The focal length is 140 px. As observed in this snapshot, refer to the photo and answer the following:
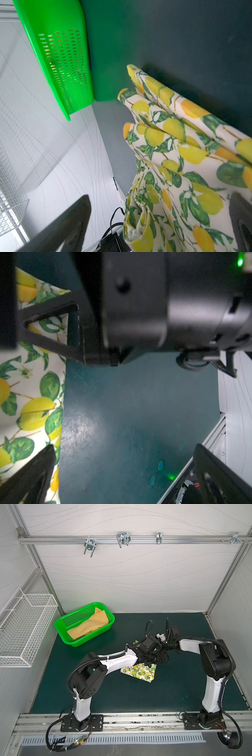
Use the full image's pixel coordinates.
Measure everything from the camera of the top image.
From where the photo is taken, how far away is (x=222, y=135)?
0.075m

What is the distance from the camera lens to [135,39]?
0.499ft

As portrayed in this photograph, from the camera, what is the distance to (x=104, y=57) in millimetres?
271

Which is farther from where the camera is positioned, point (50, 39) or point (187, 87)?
point (50, 39)

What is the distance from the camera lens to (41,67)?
0.333 m

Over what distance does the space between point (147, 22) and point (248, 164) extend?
134mm

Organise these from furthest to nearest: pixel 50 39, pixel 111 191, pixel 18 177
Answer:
pixel 111 191
pixel 18 177
pixel 50 39

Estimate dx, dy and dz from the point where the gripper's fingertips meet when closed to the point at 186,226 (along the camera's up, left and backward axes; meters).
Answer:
(-0.042, -0.037, -0.035)

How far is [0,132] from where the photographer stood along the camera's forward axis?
657 mm

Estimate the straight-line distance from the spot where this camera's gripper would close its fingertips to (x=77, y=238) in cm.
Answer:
4.9

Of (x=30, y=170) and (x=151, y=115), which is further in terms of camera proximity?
(x=30, y=170)

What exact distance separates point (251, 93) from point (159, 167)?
10.7cm

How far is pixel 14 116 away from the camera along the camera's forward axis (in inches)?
25.83

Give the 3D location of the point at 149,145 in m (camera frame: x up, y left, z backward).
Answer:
(-0.017, -0.023, -0.132)

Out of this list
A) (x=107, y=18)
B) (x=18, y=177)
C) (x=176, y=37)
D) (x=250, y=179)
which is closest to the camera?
(x=250, y=179)

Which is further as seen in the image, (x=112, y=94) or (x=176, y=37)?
(x=112, y=94)

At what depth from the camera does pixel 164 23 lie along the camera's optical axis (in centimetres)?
10.6

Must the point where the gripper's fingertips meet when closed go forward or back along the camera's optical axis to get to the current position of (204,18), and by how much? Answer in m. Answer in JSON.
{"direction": "back", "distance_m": 0.020}

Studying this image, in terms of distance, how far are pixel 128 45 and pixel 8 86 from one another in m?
0.630

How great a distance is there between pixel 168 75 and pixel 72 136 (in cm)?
66.8

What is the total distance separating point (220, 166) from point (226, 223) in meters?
0.045

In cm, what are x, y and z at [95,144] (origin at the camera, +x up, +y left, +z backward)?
(-8.4, 14.0, -75.8)

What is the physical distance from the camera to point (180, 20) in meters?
0.090

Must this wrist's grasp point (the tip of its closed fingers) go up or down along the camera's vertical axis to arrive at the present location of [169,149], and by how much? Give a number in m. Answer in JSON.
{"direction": "up", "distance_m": 0.030}

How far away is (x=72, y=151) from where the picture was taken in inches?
28.93

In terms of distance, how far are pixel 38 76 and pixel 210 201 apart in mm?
725

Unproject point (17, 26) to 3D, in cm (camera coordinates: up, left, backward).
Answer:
(33.6, 37.9, -60.6)
